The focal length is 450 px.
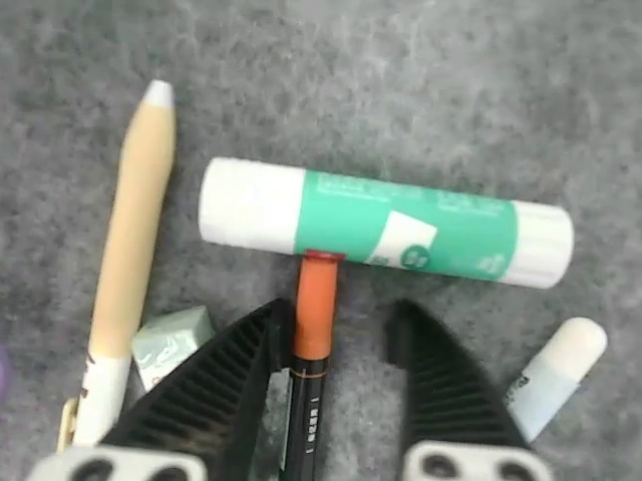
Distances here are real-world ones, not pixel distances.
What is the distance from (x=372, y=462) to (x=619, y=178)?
0.102 metres

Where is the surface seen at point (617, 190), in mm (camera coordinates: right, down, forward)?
(75, -11, 114)

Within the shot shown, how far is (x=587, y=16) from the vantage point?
10.5cm

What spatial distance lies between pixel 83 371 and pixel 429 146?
114 mm

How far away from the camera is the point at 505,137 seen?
0.112 metres

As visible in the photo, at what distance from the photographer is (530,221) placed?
0.337ft

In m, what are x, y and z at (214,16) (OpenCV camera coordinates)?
(-0.024, -0.052, 0.109)

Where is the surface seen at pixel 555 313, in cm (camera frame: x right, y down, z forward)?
(6.4, 2.1, 12.2)

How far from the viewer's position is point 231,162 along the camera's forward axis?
0.104m

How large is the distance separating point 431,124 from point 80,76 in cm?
8.7

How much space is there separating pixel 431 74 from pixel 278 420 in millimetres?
102

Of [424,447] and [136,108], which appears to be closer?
[424,447]

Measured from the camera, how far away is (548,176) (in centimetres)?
11.4

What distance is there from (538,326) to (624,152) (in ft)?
0.160

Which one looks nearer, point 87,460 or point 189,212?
point 87,460

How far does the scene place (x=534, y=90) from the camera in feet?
0.359

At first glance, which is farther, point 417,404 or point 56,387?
point 56,387

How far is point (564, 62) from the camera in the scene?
0.108 metres

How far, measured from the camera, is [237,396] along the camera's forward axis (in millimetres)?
94

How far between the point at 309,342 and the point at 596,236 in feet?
0.256

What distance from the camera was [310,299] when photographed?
0.114 meters
